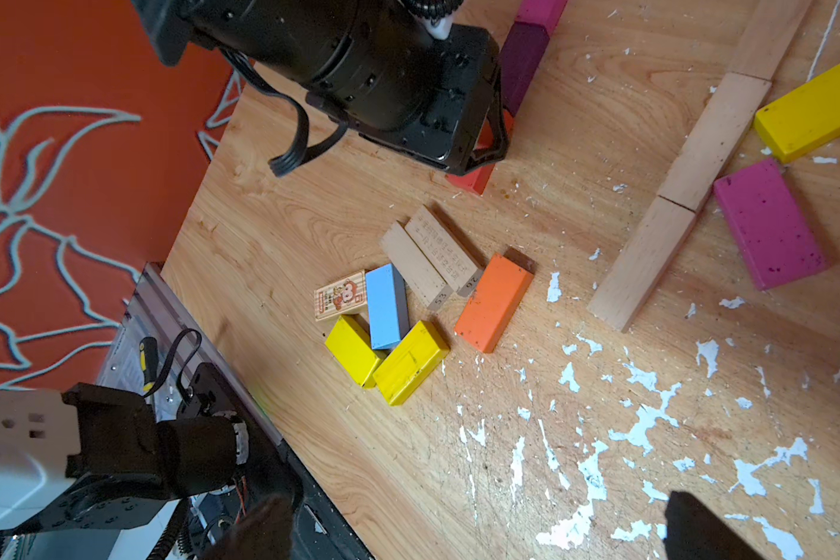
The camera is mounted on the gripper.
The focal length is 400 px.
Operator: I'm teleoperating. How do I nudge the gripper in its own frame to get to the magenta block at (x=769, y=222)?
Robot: right by 15.0 cm; up by 2.4 cm; forward by 13.9 cm
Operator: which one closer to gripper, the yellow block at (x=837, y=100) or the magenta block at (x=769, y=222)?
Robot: the magenta block
